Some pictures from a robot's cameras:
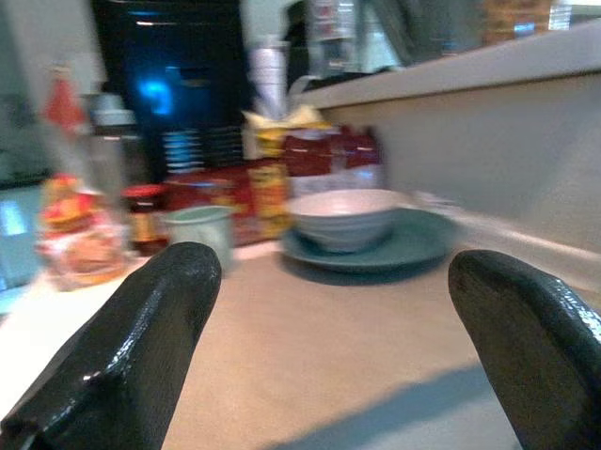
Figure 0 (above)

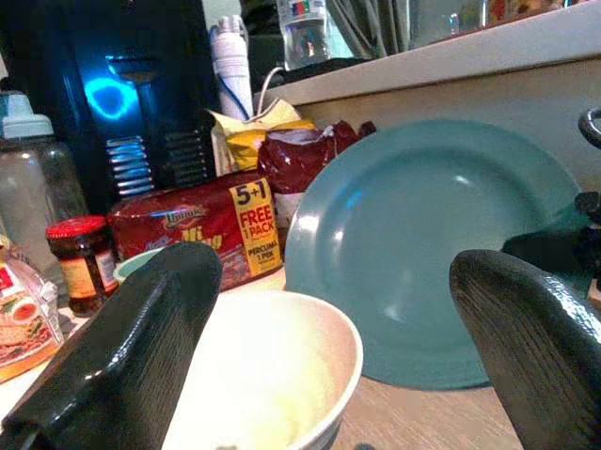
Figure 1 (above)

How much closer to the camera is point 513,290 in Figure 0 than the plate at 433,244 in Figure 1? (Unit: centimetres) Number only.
24.6
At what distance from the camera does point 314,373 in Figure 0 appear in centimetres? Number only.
28.6
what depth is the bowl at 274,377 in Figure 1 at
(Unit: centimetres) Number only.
26.3
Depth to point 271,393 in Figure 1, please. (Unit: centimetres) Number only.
25.7
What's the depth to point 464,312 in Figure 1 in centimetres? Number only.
9.8
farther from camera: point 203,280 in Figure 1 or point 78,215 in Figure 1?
point 78,215 in Figure 1
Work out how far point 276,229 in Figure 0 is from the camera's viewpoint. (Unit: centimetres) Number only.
60.3
